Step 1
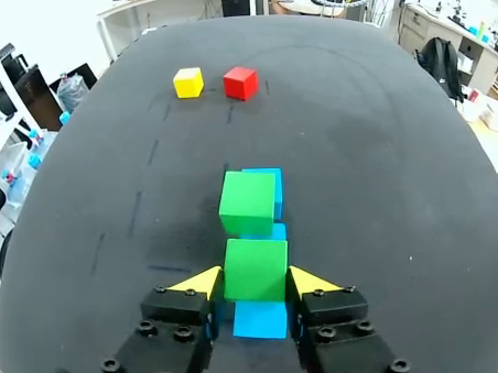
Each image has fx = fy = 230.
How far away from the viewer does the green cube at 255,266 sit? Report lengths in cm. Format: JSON {"value_cm": 10.4}
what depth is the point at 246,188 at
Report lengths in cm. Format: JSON {"value_cm": 13.5}
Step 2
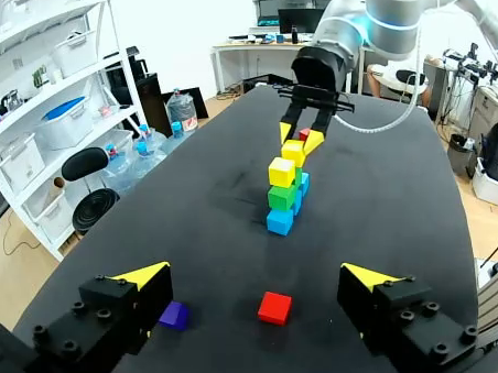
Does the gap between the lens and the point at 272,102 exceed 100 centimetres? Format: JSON {"value": false}
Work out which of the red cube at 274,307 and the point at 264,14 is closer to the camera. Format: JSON {"value": "red cube at 274,307"}
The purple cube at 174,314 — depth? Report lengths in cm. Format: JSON {"value_cm": 23.3}
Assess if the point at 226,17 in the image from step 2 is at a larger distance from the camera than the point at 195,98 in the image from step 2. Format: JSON {"value": true}
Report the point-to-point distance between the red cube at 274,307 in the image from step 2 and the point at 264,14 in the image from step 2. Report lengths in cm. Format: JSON {"value_cm": 381.3}
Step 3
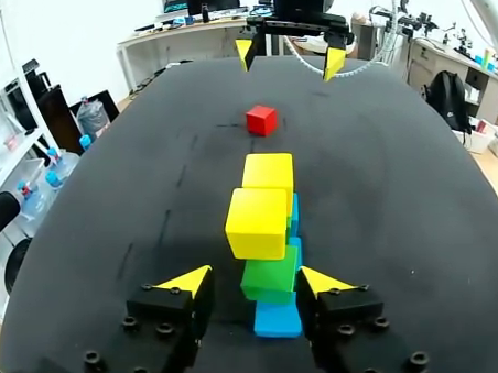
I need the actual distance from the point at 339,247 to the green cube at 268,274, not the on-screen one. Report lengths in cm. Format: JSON {"value_cm": 10.0}
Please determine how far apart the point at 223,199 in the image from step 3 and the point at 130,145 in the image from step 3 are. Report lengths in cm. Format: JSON {"value_cm": 20.5}
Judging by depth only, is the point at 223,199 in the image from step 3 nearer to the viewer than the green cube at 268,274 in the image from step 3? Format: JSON {"value": false}
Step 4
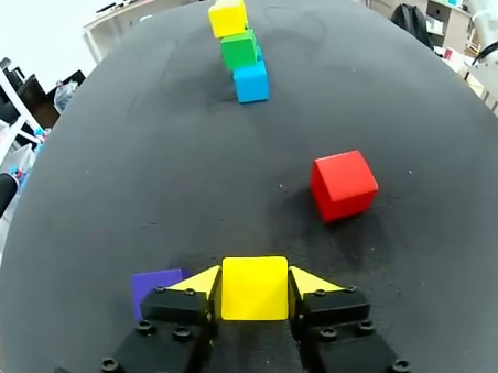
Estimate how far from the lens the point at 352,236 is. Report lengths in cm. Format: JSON {"value_cm": 13.3}
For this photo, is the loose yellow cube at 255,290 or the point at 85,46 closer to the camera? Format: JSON {"value": "loose yellow cube at 255,290"}
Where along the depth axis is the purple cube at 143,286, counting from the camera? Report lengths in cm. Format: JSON {"value_cm": 10.3}
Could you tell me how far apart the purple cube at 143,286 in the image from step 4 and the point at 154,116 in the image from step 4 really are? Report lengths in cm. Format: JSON {"value_cm": 18.5}
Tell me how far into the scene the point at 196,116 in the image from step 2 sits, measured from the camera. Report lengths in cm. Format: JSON {"value_cm": 230.1}
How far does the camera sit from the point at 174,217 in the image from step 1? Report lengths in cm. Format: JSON {"value_cm": 19.3}
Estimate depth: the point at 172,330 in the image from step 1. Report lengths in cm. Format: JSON {"value_cm": 6.2}
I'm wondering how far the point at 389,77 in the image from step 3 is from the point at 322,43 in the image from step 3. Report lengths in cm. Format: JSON {"value_cm": 154.9}
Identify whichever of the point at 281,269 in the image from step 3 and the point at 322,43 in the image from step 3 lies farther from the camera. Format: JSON {"value": "point at 322,43 in the image from step 3"}
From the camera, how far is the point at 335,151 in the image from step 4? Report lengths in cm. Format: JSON {"value_cm": 17.1}
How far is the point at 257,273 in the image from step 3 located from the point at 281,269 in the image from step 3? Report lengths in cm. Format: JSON {"value_cm": 1.4}
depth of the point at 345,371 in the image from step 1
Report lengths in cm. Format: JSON {"value_cm": 4.2}
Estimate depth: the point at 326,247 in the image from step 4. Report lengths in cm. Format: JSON {"value_cm": 13.2}
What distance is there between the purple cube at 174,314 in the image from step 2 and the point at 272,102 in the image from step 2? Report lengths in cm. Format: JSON {"value_cm": 68.4}
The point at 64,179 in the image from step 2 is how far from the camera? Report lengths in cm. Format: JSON {"value_cm": 109.4}
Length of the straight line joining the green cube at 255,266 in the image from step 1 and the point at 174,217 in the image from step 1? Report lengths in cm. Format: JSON {"value_cm": 11.2}
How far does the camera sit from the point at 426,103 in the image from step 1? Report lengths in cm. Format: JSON {"value_cm": 26.8}
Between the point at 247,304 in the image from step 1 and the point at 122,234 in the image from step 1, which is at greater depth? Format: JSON {"value": "point at 122,234 in the image from step 1"}
